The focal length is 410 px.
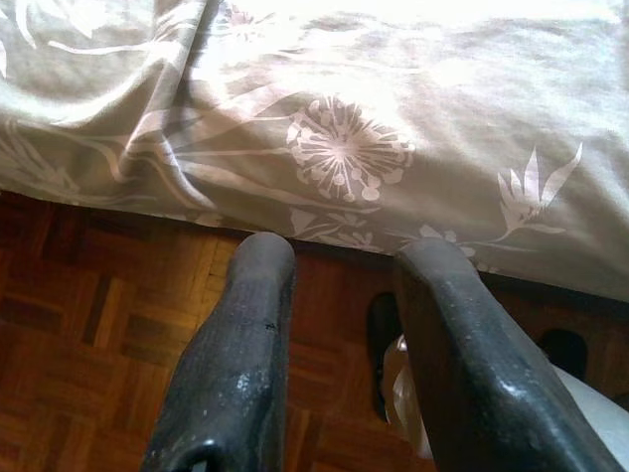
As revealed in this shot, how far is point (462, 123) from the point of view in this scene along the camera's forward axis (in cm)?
26.5

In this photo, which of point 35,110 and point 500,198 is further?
point 35,110

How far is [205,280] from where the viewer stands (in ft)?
2.365

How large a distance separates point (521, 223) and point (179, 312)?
2.002ft

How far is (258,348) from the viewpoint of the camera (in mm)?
60

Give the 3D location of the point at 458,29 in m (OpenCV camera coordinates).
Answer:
(0.098, -0.141, 0.271)

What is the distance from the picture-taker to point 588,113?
0.256 m

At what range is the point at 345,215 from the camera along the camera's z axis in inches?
12.45

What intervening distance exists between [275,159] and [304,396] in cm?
53.2

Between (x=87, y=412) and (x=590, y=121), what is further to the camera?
(x=87, y=412)

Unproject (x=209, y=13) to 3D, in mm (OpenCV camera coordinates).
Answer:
(-77, -162, 288)

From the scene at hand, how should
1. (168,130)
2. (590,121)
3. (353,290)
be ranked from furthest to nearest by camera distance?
(353,290) → (168,130) → (590,121)

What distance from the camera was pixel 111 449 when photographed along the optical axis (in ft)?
2.352

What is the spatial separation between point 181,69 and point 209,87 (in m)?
0.023

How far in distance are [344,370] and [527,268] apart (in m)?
0.450

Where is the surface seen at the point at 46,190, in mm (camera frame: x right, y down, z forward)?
(-268, -46, 397)

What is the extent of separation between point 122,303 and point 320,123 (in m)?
0.617

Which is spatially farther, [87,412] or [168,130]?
[87,412]

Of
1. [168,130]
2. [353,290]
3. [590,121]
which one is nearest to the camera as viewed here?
[590,121]

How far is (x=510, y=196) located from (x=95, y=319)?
74.3 cm

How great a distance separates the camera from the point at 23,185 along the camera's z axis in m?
0.404

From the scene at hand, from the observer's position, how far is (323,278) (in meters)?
0.722

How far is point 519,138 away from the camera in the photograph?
0.260 meters
